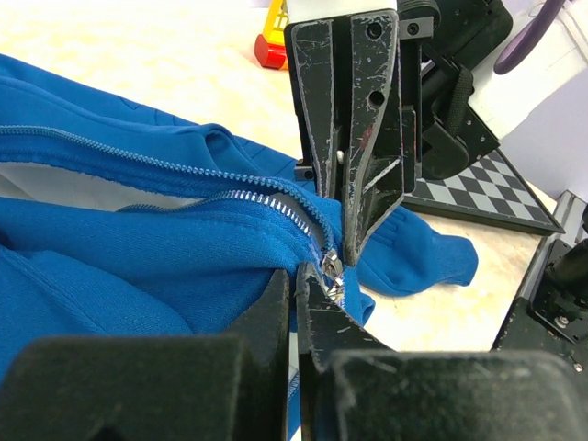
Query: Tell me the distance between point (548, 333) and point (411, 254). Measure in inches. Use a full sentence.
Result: The real-world distance between point (548, 333) and point (411, 254) is approximately 7.4 inches.
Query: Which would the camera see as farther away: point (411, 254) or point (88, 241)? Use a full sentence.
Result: For point (411, 254) versus point (88, 241), the deeper object is point (411, 254).
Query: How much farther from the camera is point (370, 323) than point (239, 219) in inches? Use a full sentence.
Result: Point (370, 323) is farther from the camera than point (239, 219) by 8.8 inches.
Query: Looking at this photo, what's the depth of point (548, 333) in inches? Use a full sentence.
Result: The z-distance from the camera to point (548, 333) is 17.0 inches.
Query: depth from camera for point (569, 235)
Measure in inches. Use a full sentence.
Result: The image puts point (569, 235) at a depth of 24.3 inches.
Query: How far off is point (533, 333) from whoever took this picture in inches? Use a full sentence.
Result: The estimated depth of point (533, 333) from the camera is 16.8 inches.
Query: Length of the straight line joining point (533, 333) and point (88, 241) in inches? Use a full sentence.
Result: The estimated distance from point (88, 241) to point (533, 333) is 17.7 inches.
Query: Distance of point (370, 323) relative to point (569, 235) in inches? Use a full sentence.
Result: Point (370, 323) lies at a distance from point (569, 235) of about 17.7 inches.
